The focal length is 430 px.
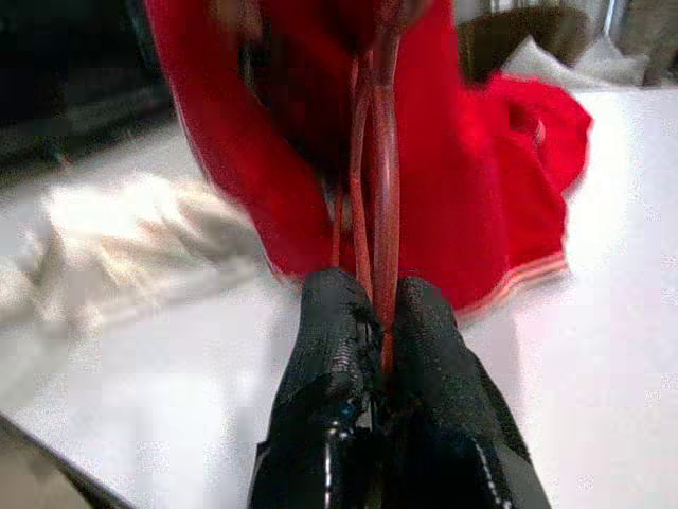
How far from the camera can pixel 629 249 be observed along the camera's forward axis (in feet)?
0.862

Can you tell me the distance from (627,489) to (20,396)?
11.74 inches

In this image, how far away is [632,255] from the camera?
10.18 inches

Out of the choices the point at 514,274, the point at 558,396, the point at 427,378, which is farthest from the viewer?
the point at 514,274

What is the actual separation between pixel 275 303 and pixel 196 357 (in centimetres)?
5.8

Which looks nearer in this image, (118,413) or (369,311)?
(369,311)

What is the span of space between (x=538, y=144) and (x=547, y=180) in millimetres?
110

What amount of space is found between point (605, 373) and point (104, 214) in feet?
1.118

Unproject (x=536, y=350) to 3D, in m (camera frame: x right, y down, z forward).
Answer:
(0.099, 0.049, 0.212)

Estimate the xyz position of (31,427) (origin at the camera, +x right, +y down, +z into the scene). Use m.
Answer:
(-0.161, 0.093, 0.227)

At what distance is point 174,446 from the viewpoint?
203 mm

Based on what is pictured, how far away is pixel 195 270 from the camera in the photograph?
30.8 centimetres

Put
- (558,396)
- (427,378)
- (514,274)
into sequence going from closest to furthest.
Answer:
(427,378) → (558,396) → (514,274)

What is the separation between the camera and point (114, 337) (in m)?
0.275

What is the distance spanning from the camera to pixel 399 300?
8.5 centimetres

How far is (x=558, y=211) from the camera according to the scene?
293 millimetres

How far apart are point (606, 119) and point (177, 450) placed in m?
0.500

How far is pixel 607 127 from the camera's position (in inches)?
17.17

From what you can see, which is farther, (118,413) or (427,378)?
(118,413)

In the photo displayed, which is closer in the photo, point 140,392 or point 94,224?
point 140,392

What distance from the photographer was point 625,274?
0.807 feet

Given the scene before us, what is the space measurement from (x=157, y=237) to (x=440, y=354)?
29.8 centimetres

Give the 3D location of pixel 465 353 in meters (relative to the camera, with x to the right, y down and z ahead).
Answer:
(0.021, 0.017, 0.070)
